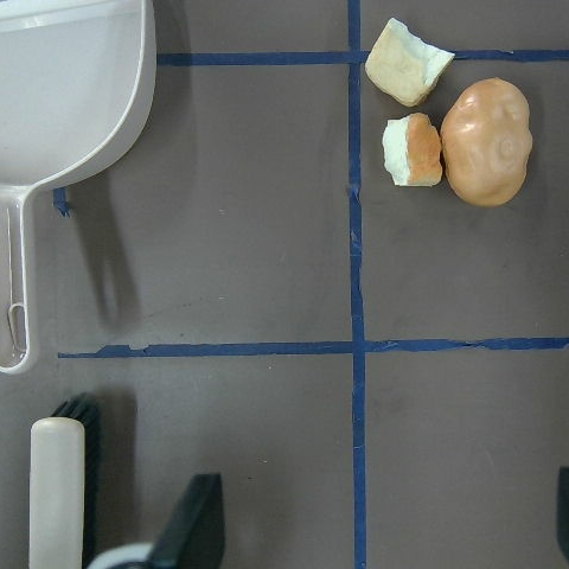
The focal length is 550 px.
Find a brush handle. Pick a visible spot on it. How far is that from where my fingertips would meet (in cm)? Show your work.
Where the fingertips would meet: pixel (385, 483), depth ≈ 16.0 cm
Brush handle: pixel (56, 477), depth ≈ 40.7 cm
Ahead = object depth − fingertip depth = 40.7 − 16.0 = 24.7 cm
Right of the fingertips ≈ -22.6 cm
Down from the fingertips ≈ 8.5 cm
Straight-line distance = √(ahead² + right² + down²) = √(24.7² + (-22.6)² + 8.5²) = 34.5 cm
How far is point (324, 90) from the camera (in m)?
0.45
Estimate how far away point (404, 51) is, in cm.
42.3
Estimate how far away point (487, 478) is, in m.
0.47
